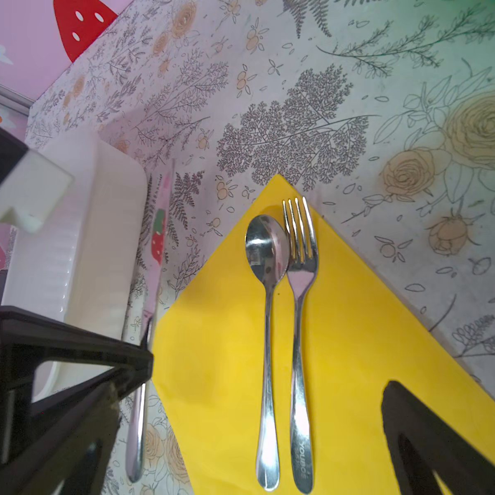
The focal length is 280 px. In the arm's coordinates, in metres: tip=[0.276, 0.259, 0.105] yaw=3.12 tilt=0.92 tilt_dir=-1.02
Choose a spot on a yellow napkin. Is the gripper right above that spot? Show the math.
Yellow napkin: pixel (368, 344)
Going straight down, the gripper lands at: (334, 366)
Error right in the picture ≈ 0.021 m
Error up in the picture ≈ 0.011 m
Picture right, in the arm's axes = (cos(yaw), sin(yaw)) = (cos(3.12), sin(3.12)) = (-1.000, 0.022)
Picture up, in the arm's axes = (-sin(yaw), cos(yaw)) = (-0.022, -1.000)
Move = error right × picture right + error up × picture up = 0.021 × (-1.000, 0.022) + 0.011 × (-0.022, -1.000) = (-0.021, -0.011) m
Goal = tip + move = (0.276, 0.259) + (-0.021, -0.011) = (0.255, 0.248) m
Length of the move = √((-0.021)² + (-0.011)²) = 0.024 m
Lined up (within 0.02 m)? 0.024 ≥ 0.02, so no
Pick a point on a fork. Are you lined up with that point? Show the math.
Fork: pixel (302, 265)
Going straight down, the gripper lands at: (334, 366)
Error right in the picture ≈ -0.015 m
Error up in the picture ≈ 0.058 m
Picture right, in the arm's axes = (cos(yaw), sin(yaw)) = (cos(3.12), sin(3.12)) = (-1.000, 0.022)
Picture up, in the arm's axes = (-sin(yaw), cos(yaw)) = (-0.022, -1.000)
Move = error right × picture right + error up × picture up = -0.015 × (-1.000, 0.022) + 0.058 × (-0.022, -1.000) = (0.014, -0.058) m
Goal = tip + move = (0.276, 0.259) + (0.014, -0.058) = (0.290, 0.201) m
Length of the move = √(0.014² + (-0.058)²) = 0.060 m
Lined up (within 0.02 m)? 0.060 ≥ 0.02, so no
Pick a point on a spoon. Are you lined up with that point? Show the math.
Spoon: pixel (267, 238)
Going straight down, the gripper lands at: (334, 366)
Error right in the picture ≈ -0.033 m
Error up in the picture ≈ 0.074 m
Picture right, in the arm's axes = (cos(yaw), sin(yaw)) = (cos(3.12), sin(3.12)) = (-1.000, 0.022)
Picture up, in the arm's axes = (-sin(yaw), cos(yaw)) = (-0.022, -1.000)
Move = error right × picture right + error up × picture up = -0.033 × (-1.000, 0.022) + 0.074 × (-0.022, -1.000) = (0.031, -0.075) m
Goal = tip + move = (0.276, 0.259) + (0.031, -0.075) = (0.307, 0.184) m
Length of the move = √(0.031² + (-0.075)²) = 0.081 m
Lined up (within 0.02 m)? 0.081 ≥ 0.02, so no
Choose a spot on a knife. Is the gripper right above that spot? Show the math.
Knife: pixel (135, 440)
Going straight down, the gripper lands at: (334, 366)
Error right in the picture ≈ -0.114 m
Error up in the picture ≈ -0.043 m
Picture right, in the arm's axes = (cos(yaw), sin(yaw)) = (cos(3.12), sin(3.12)) = (-1.000, 0.022)
Picture up, in the arm's axes = (-sin(yaw), cos(yaw)) = (-0.022, -1.000)
Move = error right × picture right + error up × picture up = -0.114 × (-1.000, 0.022) + (-0.043) × (-0.022, -1.000) = (0.115, 0.040) m
Goal = tip + move = (0.276, 0.259) + (0.115, 0.040) = (0.391, 0.299) m
Length of the move = √(0.115² + 0.040²) = 0.122 m
Lined up (within 0.02 m)? 0.122 ≥ 0.02, so no
